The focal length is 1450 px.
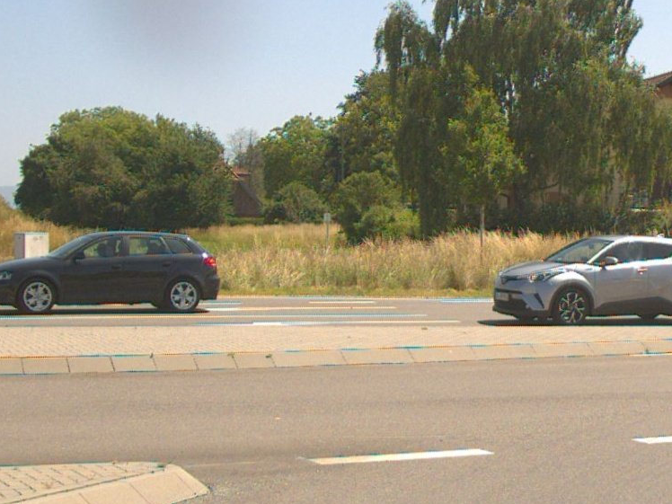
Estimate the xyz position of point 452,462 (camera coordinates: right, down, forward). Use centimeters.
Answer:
(86, 148, 1069)

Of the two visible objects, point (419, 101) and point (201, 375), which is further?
point (419, 101)

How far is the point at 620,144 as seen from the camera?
63.5 metres

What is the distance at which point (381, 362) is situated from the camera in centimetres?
1842

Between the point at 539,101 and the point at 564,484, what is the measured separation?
172 ft

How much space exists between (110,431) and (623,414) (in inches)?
196

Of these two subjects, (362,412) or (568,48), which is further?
(568,48)

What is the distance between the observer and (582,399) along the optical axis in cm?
1492

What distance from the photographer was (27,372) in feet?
53.9

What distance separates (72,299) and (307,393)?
1173 cm

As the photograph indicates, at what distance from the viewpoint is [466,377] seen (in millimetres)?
16733

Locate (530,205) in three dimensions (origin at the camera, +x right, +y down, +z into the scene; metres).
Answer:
(8.38, -1.93, 61.97)

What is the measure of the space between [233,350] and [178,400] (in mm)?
3759

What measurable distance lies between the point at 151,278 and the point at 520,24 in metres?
38.0

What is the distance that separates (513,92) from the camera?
69.9 m

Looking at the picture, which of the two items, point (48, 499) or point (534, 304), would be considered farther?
point (534, 304)

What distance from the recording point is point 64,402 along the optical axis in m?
13.8

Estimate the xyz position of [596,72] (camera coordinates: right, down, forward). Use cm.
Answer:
(1092, -720, 6028)

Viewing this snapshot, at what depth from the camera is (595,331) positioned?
21.5 m

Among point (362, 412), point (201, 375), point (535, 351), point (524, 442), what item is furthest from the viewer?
point (535, 351)

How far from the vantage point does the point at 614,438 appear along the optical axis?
12014mm

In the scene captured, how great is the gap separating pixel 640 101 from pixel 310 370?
49.7 meters

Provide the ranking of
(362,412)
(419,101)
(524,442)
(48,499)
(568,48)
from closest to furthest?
(48,499) < (524,442) < (362,412) < (568,48) < (419,101)
